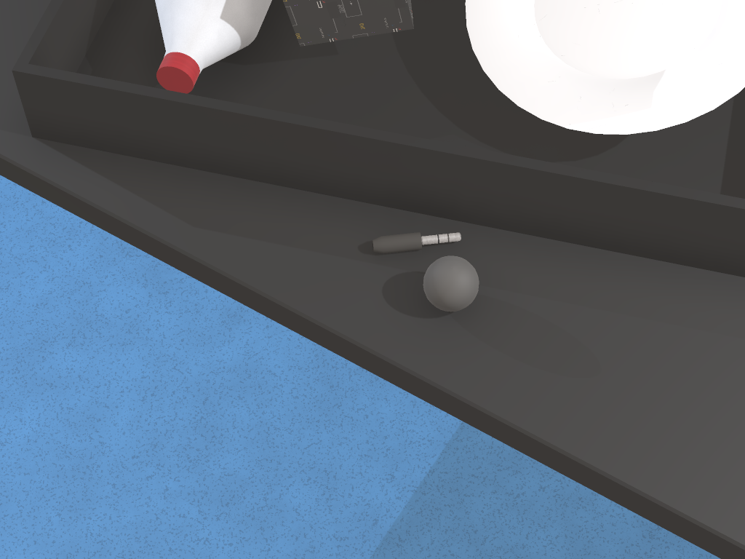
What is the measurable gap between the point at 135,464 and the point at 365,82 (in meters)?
0.703

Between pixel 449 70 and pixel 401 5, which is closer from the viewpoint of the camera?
pixel 401 5

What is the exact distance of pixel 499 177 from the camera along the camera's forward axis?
0.999 metres

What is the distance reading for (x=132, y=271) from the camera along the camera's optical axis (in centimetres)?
182.0

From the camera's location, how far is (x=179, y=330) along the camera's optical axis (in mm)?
1766

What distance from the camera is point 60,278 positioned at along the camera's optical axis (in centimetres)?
181.4

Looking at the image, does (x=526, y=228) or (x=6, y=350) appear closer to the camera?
(x=526, y=228)

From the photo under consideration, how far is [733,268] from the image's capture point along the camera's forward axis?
101.4 cm

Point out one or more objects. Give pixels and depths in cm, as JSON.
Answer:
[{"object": "ball", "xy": [451, 283], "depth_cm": 97.2}]

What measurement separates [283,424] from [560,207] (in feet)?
2.478

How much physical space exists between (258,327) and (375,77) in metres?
0.688

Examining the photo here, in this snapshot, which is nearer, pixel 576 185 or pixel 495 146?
pixel 576 185

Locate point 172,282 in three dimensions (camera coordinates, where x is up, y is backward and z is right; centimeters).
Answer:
(-0.4, -180.9, -26.0)

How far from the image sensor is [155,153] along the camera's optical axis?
1.079 metres

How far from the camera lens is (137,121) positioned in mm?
1052

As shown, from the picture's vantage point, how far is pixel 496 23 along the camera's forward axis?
109.1cm

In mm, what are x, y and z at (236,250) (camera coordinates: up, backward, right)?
(22, -1035, -102)

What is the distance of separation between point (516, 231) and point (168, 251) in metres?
0.262
